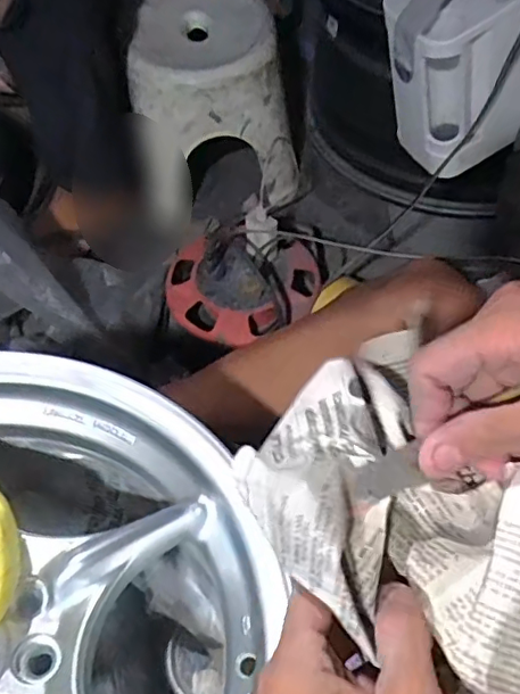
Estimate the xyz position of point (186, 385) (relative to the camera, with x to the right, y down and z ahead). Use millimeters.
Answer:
(-75, 39, 644)

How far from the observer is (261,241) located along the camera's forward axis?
81.0cm

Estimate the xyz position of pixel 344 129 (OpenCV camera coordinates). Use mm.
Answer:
(129, -331, 986)

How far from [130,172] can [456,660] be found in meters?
0.790

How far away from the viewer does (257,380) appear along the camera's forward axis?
0.603 m

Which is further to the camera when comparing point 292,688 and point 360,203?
point 360,203

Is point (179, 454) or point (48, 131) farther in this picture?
point (48, 131)

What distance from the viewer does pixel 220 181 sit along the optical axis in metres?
0.967

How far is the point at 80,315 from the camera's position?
2.489ft

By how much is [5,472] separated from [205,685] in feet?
0.820

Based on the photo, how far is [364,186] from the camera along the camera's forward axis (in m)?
1.019

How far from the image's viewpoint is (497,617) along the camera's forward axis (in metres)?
0.245

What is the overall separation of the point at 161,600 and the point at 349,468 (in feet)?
1.092

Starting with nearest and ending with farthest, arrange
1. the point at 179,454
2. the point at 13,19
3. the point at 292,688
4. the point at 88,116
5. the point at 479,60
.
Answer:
the point at 292,688 < the point at 179,454 < the point at 479,60 < the point at 13,19 < the point at 88,116

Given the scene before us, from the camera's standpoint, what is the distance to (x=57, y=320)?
0.769m

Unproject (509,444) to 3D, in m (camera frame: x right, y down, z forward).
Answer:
(0.104, 0.041, 0.261)

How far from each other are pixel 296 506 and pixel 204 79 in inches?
28.45

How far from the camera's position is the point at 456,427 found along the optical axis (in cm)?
26.7

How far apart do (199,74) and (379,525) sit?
0.731 meters

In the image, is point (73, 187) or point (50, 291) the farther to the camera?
point (73, 187)

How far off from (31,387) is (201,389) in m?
0.195

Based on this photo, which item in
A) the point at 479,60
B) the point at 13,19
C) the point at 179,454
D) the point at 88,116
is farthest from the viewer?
the point at 88,116

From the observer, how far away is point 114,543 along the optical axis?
0.405 m
